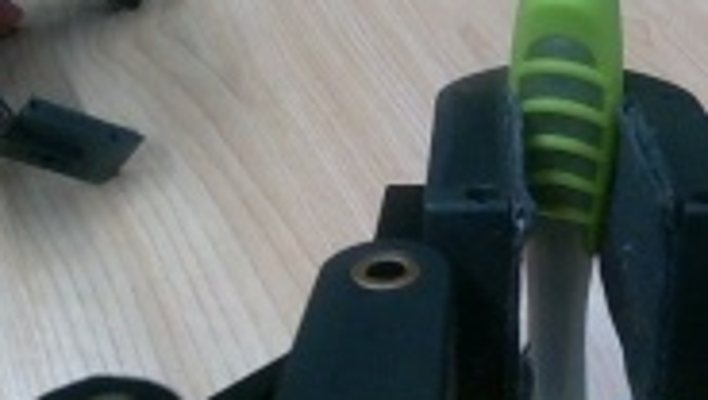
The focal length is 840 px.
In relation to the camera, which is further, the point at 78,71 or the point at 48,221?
the point at 78,71

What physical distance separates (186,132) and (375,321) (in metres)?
0.26

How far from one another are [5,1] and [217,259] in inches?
6.19

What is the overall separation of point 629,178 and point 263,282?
202 millimetres

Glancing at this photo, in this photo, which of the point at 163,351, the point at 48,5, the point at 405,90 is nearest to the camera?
the point at 163,351

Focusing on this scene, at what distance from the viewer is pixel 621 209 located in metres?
0.09

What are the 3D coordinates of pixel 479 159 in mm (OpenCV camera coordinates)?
(13, -4, 84)

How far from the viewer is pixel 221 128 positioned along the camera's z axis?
12.64 inches

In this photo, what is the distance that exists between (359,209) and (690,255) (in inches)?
8.57

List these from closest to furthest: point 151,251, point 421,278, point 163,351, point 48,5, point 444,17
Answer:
point 421,278 → point 163,351 → point 151,251 → point 444,17 → point 48,5

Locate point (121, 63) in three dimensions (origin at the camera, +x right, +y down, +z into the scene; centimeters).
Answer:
(-9.3, -5.6, 35.0)

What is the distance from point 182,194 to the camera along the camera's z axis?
305 mm

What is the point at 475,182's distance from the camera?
0.263 ft

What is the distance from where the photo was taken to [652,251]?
0.260 ft

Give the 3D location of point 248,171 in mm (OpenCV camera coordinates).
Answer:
(-37, -11, 307)

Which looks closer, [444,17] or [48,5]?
[444,17]

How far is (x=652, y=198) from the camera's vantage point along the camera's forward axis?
79 millimetres

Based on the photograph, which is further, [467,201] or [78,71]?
[78,71]

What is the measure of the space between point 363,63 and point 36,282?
0.14 m

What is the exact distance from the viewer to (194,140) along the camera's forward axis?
12.59 inches

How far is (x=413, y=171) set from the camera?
295 mm

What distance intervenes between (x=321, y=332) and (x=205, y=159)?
252 mm

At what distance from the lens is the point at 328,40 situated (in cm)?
34.1
